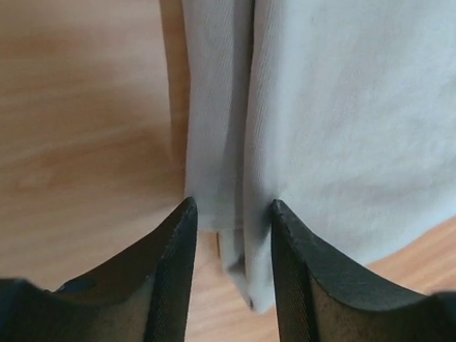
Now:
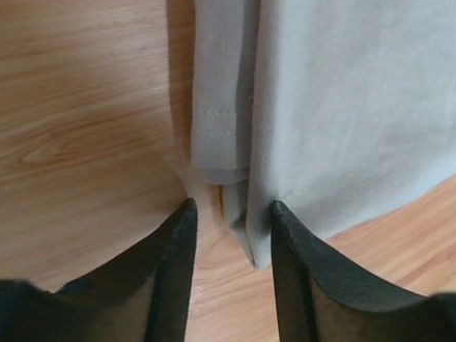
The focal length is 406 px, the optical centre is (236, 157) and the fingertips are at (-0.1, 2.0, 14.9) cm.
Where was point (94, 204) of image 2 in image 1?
[88, 226]
